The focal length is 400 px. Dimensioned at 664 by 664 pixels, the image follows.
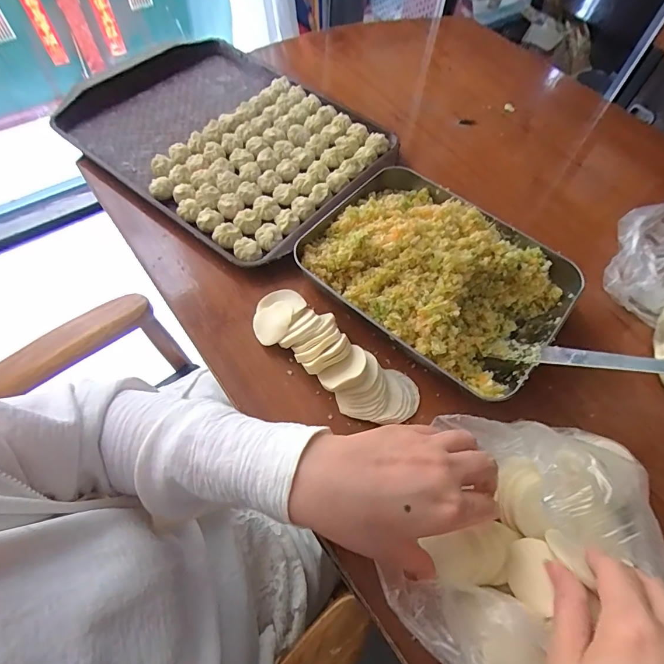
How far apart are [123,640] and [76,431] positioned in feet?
0.450

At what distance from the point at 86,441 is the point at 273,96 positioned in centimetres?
51.2

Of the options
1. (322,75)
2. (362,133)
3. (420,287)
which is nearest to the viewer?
(420,287)

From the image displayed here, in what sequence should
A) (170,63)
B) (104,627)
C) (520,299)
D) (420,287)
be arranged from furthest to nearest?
(170,63) > (520,299) > (420,287) > (104,627)

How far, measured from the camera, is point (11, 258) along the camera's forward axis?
1558 mm

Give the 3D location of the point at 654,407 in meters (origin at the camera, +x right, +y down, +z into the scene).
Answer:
(0.315, 0.073, 0.391)

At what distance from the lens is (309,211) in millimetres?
481

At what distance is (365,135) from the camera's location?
0.550 m

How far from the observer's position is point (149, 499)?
296 millimetres

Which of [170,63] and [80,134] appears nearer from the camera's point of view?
[80,134]

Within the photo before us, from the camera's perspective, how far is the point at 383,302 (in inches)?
14.98

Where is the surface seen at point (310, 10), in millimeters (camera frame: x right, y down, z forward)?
(-70, -1080, 1342)

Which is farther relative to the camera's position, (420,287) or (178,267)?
(178,267)

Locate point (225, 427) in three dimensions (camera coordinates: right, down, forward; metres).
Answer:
(-0.074, 0.067, 0.281)

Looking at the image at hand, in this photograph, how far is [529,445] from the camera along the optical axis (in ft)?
0.909

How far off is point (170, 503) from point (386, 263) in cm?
28.1

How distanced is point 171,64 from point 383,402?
618 mm

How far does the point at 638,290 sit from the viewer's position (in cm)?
43.8

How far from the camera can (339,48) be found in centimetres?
72.1

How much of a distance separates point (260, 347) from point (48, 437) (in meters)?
0.184

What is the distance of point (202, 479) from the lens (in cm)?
26.9

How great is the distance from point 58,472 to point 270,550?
0.306 m

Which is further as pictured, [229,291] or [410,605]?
[229,291]
